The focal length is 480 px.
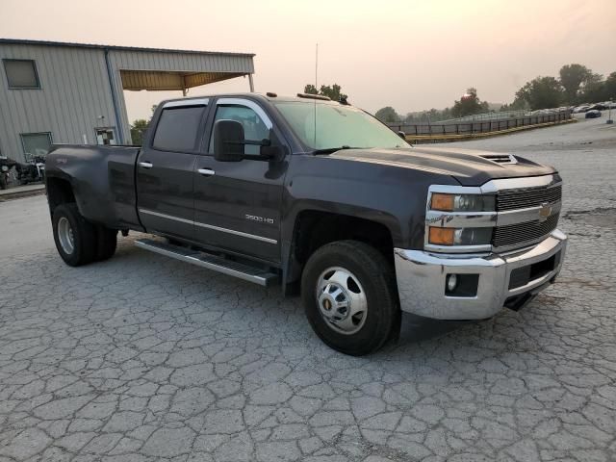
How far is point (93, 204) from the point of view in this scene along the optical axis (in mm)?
5402

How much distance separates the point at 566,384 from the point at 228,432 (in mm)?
2049

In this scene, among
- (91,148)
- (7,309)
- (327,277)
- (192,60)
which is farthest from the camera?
(192,60)

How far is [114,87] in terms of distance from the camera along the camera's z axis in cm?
2222

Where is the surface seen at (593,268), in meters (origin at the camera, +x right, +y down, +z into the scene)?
(2.98, 0.39, 4.96)

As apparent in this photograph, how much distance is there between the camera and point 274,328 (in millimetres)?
3932

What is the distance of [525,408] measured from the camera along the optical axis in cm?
270

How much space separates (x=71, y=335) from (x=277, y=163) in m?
2.23

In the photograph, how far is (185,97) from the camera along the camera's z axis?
4715 millimetres

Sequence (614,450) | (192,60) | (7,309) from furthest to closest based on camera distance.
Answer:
(192,60)
(7,309)
(614,450)

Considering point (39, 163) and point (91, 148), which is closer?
point (91, 148)

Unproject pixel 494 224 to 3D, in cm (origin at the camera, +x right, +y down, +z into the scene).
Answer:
(112, -4, 286)

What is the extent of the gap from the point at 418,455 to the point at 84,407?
198 cm

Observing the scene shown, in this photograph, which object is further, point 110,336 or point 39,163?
point 39,163

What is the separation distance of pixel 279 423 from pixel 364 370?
2.56 ft

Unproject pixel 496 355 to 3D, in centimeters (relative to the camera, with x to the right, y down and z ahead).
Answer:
(132, 87, 332)

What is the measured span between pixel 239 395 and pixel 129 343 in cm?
127

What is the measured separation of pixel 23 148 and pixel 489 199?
21.6m

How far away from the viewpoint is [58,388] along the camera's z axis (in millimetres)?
3119

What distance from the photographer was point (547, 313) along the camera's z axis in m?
3.95

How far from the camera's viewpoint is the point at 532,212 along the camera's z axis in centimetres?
311

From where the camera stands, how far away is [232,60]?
25.7 metres

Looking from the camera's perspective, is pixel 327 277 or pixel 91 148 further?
pixel 91 148
